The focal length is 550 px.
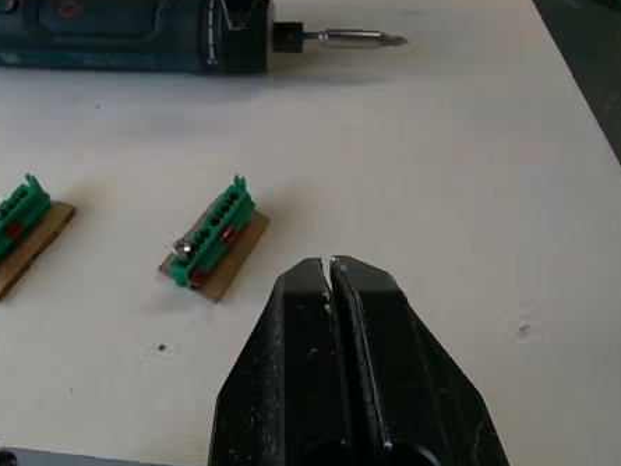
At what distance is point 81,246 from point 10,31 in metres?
0.12

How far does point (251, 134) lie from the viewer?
10.21 inches

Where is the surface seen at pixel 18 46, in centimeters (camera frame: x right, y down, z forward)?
(-14.2, -9.1, 25.7)

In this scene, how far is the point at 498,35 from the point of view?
0.31 metres

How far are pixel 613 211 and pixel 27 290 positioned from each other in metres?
0.24

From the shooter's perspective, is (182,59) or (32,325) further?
(182,59)

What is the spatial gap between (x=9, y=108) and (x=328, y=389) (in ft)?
0.88

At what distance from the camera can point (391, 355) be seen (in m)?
0.07

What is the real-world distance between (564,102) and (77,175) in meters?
0.24

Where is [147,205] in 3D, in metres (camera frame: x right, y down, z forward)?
(-0.071, -0.012, 0.235)

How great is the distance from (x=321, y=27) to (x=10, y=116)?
0.17 m

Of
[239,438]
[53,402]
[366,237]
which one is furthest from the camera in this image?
[366,237]

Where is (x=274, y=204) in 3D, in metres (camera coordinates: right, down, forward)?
(-0.016, -0.012, 0.237)

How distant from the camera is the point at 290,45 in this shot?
26.8 cm

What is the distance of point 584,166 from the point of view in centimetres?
25.5

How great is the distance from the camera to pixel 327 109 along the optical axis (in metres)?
0.27

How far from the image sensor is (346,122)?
265mm

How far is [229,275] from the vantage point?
0.704 ft

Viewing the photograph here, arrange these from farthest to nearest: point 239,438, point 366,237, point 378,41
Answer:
point 378,41 > point 366,237 > point 239,438

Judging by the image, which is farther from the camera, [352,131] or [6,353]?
[352,131]

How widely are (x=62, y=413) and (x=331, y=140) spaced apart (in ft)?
0.53

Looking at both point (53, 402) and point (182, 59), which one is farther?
point (182, 59)

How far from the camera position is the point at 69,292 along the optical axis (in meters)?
0.21
